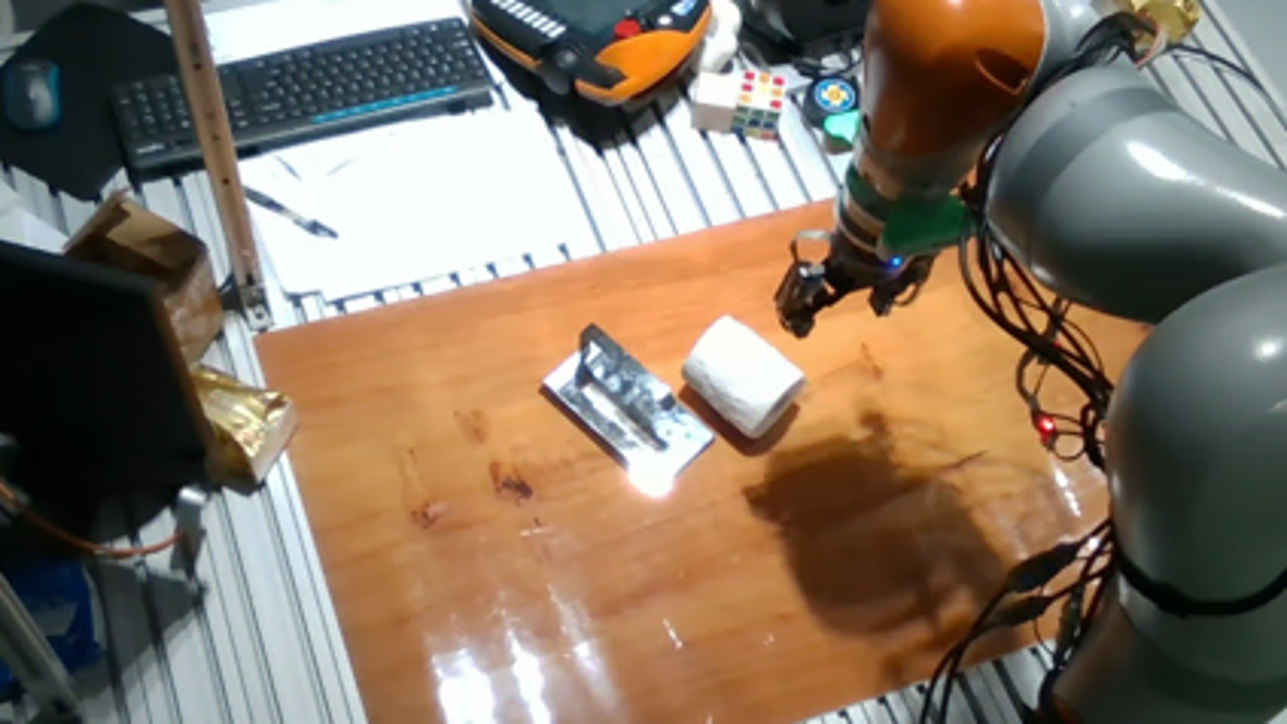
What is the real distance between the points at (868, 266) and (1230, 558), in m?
0.521
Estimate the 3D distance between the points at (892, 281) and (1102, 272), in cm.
44.2
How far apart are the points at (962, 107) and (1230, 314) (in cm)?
33.1
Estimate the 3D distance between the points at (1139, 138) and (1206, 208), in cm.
6.0
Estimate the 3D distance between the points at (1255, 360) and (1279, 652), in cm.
21.5
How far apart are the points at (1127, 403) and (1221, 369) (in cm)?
5.4
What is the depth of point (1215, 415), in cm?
70.4
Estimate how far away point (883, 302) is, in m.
1.343
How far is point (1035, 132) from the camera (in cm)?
87.1
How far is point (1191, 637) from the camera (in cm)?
83.4
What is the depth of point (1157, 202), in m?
0.817
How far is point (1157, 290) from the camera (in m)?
0.840
